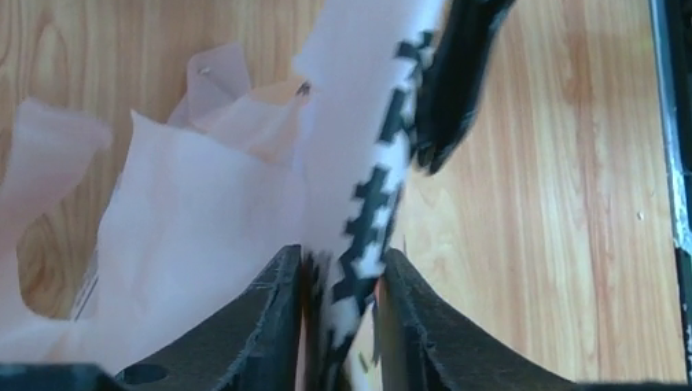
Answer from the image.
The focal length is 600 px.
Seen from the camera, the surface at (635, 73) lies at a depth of 38 cm.
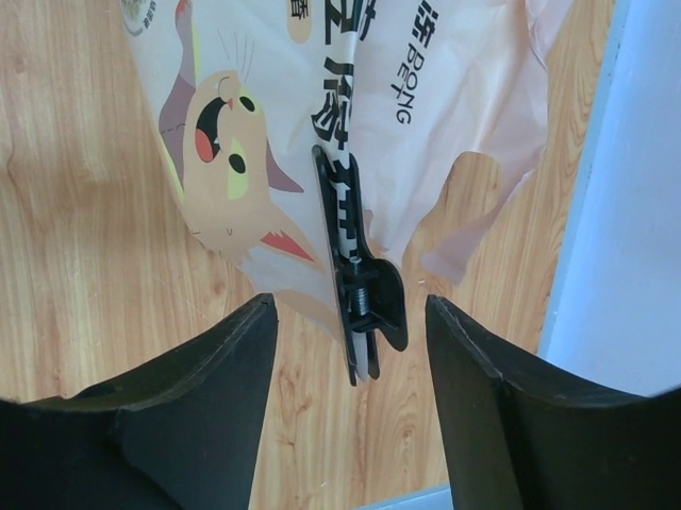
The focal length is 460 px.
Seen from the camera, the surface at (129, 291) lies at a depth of 33 cm.
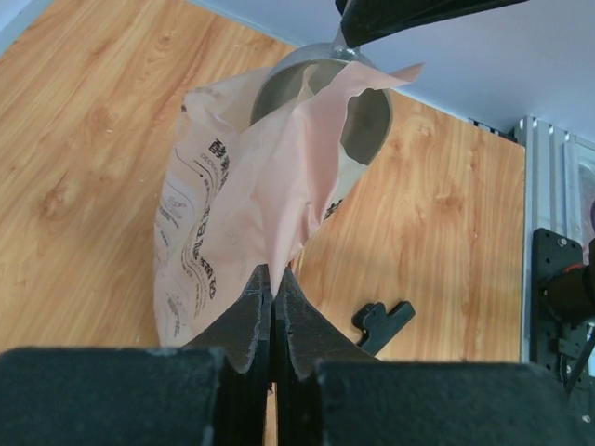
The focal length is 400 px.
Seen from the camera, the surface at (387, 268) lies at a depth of 48 cm.
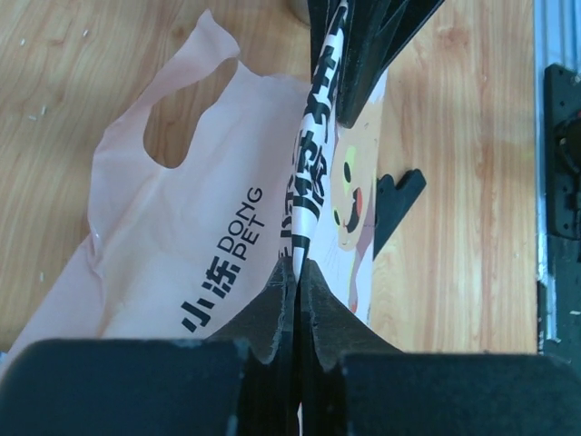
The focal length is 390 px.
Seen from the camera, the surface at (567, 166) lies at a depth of 40 cm.
